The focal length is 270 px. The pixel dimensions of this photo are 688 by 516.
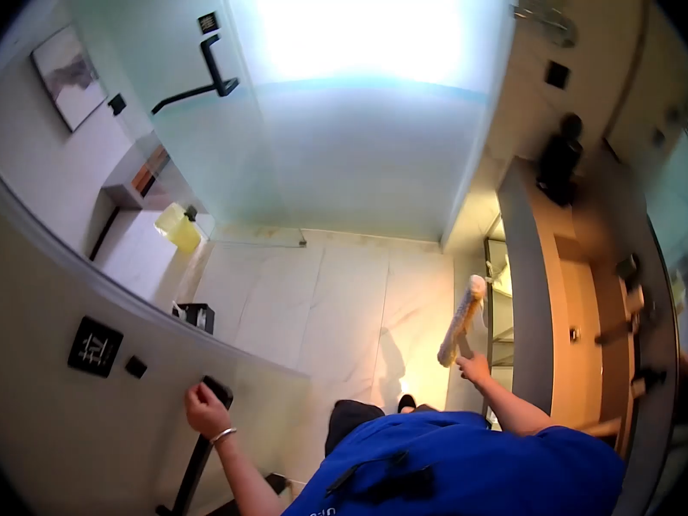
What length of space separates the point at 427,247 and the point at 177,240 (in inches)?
63.45

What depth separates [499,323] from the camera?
992 mm

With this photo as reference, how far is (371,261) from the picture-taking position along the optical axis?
1.544 metres

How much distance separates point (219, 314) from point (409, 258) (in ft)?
3.785

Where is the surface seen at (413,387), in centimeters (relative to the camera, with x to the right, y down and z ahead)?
(34.4, 64.6, 117.3)

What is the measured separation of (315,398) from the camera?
3.989 ft

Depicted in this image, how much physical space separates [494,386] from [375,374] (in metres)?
0.881

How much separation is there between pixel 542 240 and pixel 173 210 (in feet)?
6.121

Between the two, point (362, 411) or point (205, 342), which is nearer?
point (205, 342)

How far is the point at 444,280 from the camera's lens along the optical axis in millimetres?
1431

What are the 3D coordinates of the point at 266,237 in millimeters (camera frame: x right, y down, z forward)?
(-498, -134, 1641)

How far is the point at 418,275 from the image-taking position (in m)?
1.465

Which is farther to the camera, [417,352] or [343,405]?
[417,352]

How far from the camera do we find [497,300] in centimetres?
104.8

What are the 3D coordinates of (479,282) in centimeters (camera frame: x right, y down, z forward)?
(29.9, 5.6, 52.8)

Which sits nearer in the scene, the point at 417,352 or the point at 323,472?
the point at 323,472

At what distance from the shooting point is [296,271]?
1.557 m

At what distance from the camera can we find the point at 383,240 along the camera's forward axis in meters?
1.589

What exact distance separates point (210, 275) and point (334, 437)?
134.4 cm

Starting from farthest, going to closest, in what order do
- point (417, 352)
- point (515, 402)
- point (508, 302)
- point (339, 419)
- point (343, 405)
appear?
point (417, 352) > point (508, 302) > point (343, 405) > point (339, 419) > point (515, 402)

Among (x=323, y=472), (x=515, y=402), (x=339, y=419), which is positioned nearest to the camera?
(x=323, y=472)

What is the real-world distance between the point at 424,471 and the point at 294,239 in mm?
1539

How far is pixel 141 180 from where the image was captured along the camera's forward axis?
192.2 cm
